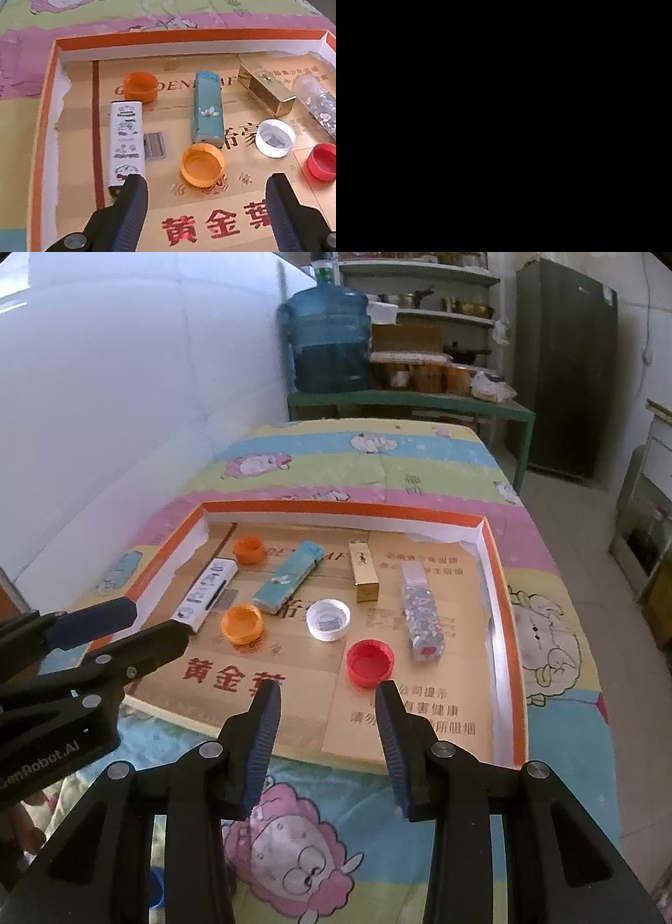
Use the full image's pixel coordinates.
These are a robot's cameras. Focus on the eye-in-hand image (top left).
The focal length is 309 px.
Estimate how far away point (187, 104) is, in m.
0.260
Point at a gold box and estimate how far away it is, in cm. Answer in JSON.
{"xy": [265, 87], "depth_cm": 26.4}
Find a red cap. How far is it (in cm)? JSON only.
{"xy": [325, 163], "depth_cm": 22.5}
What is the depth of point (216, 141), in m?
0.223
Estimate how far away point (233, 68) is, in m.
0.304
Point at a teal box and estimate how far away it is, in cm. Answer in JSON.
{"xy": [208, 108], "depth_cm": 24.2}
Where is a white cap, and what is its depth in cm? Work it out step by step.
Location: (276, 136)
Endpoints: (256, 130), (292, 147)
Size in the image = √((292 - 256)² + (147 - 130)²) = 40 px
Real size ≈ 3.0 cm
Depth = focal length × real size / size in the image = 309 × 3.0 / 40 = 23.2 cm
